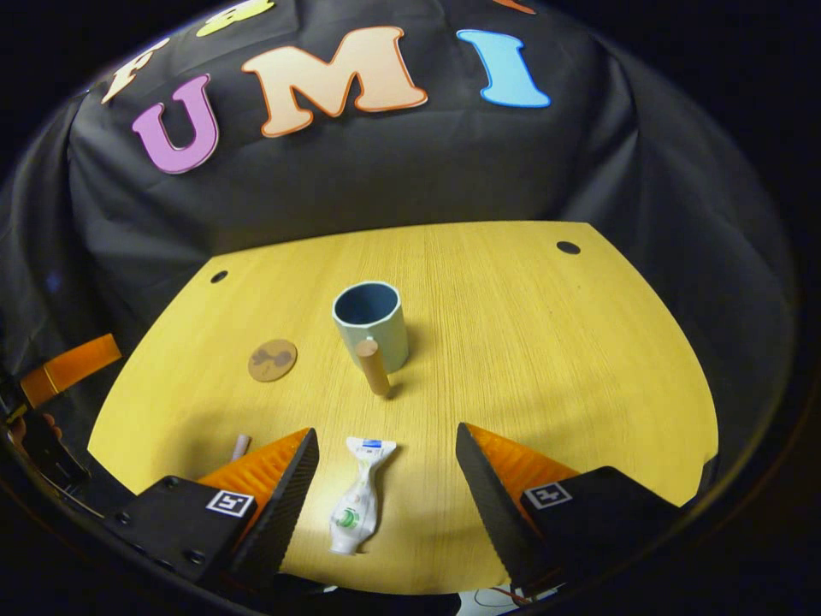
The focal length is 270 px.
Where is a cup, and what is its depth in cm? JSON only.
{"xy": [369, 302], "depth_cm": 34.3}
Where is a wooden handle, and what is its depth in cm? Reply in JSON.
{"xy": [369, 356], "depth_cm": 24.4}
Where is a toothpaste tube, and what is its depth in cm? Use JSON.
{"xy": [354, 512], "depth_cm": 19.7}
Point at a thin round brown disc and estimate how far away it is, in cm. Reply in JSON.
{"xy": [270, 362], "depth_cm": 38.5}
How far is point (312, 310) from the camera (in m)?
0.468
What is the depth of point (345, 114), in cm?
41.0
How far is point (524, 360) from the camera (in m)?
0.311
